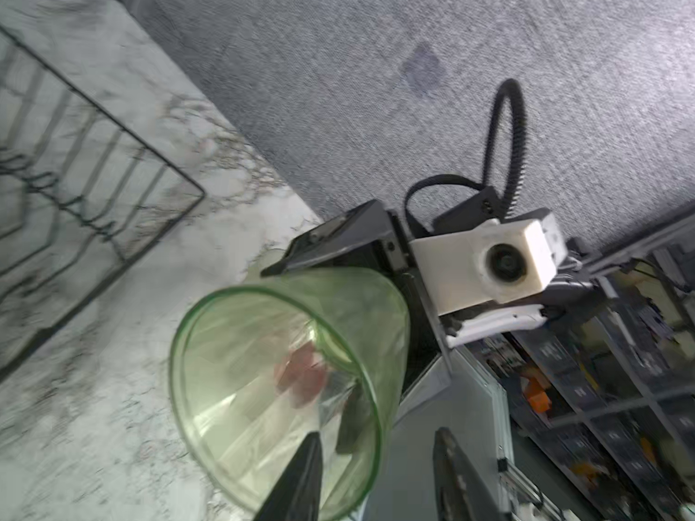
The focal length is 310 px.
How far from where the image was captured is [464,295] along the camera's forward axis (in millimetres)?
186

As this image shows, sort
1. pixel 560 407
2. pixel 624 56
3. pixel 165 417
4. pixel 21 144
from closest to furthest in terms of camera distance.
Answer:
pixel 165 417, pixel 21 144, pixel 624 56, pixel 560 407

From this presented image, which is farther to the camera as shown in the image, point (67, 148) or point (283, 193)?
point (283, 193)

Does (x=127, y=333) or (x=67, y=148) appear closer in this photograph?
(x=127, y=333)

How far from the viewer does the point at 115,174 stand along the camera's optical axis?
18.03 inches

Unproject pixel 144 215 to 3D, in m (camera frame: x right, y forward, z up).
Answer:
(-0.274, 0.455, 0.056)

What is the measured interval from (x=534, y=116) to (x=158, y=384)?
69.4 cm

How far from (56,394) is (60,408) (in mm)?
13

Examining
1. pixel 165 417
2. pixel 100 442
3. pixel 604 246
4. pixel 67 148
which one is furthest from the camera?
pixel 604 246

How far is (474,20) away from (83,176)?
61.7cm

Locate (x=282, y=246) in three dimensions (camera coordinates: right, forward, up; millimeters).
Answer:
(-117, 599, 23)

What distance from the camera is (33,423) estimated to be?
0.294 m

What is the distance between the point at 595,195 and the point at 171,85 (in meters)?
0.829

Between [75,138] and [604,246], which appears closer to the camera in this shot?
[75,138]

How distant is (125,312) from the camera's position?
38.0 centimetres

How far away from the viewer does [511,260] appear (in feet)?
0.499

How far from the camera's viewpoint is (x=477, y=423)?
73.7cm

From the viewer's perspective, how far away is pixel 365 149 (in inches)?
26.88

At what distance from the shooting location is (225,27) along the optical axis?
657 mm

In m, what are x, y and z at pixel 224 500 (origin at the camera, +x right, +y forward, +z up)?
(-0.134, 0.347, -0.247)

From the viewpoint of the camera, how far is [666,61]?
453 millimetres

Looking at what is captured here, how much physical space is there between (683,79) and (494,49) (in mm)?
298

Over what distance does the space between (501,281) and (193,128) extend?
61.2cm
